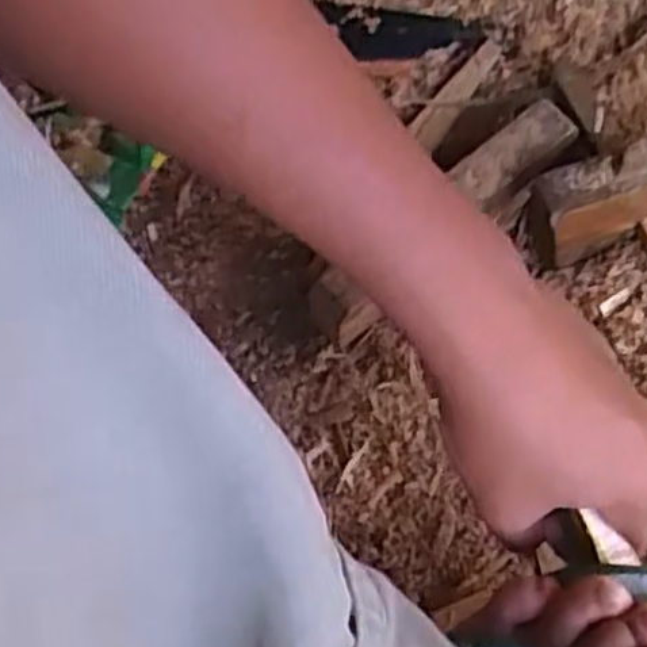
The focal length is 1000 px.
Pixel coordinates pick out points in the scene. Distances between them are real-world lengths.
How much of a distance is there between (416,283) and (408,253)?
0.01 metres

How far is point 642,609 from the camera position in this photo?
1.105 feet

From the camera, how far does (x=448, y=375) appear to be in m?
0.34

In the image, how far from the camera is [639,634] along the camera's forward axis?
332 mm

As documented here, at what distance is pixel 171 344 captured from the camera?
176 mm

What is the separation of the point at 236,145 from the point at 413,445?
0.31 metres

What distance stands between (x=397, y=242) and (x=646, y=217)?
0.30 metres

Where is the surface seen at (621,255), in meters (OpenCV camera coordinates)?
(0.176, -0.040, 0.580)

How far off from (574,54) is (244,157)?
1.390 ft

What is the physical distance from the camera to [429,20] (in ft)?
2.28

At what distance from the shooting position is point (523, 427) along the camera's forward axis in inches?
13.62

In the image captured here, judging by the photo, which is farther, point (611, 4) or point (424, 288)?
point (611, 4)

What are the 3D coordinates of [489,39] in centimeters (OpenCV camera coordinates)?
(11.1, -18.7, 67.2)

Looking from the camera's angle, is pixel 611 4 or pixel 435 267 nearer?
pixel 435 267

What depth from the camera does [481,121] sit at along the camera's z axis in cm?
64.7

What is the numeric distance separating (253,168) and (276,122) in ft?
0.06

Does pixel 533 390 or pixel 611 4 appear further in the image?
pixel 611 4

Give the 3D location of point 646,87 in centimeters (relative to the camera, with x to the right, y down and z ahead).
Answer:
(20.8, -15.1, 64.2)

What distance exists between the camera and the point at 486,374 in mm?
337

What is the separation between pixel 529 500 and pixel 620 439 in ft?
0.13

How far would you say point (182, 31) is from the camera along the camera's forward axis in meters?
0.29
